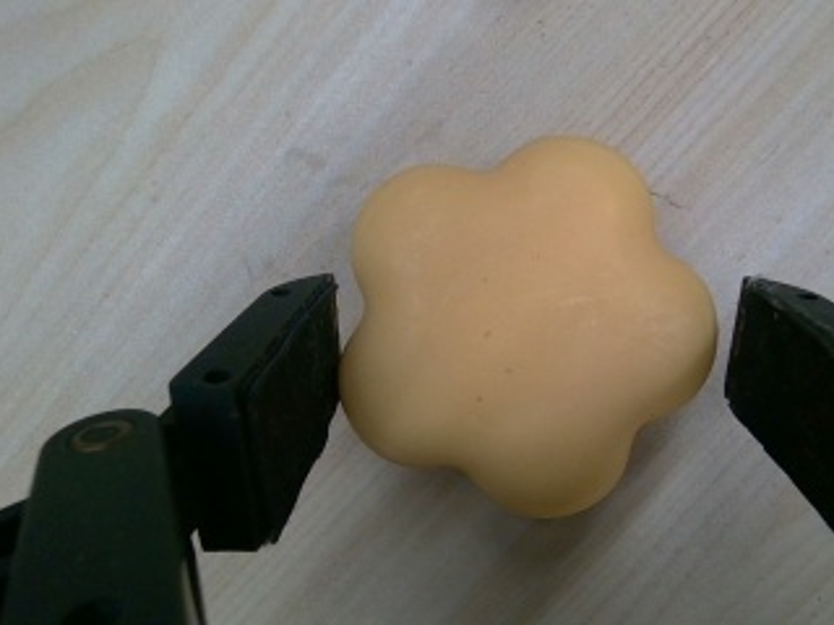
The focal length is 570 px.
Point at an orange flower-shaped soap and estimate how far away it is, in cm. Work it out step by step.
Location: (532, 342)
Endpoints: (513, 509), (549, 138)
Span in pixels = √((549 - 513)² + (509 - 138)²) = 373 px
Real span ≈ 5.7 cm
Depth = focal length · real span / span in pixels = 570 · 5.7 / 373 = 8.7 cm
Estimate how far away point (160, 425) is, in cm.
6.8
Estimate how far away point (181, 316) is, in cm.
12.2
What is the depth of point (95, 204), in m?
0.121
